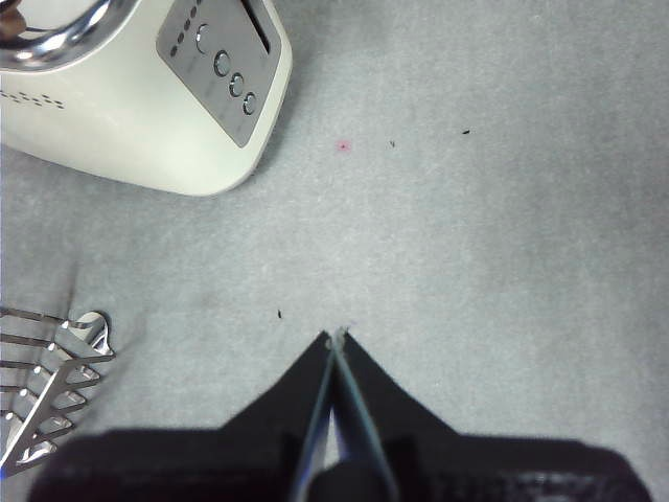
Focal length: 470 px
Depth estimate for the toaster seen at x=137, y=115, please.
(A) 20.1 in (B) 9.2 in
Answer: B
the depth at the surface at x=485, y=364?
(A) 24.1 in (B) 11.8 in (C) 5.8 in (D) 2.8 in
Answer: B
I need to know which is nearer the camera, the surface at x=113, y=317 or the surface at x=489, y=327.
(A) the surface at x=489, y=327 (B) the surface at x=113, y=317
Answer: A
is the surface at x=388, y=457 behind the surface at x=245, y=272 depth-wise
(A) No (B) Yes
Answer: A
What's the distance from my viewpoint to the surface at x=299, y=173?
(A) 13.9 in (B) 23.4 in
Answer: A
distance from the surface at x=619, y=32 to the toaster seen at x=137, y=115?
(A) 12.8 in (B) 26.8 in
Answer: A
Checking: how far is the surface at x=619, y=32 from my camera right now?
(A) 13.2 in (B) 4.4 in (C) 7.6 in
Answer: A
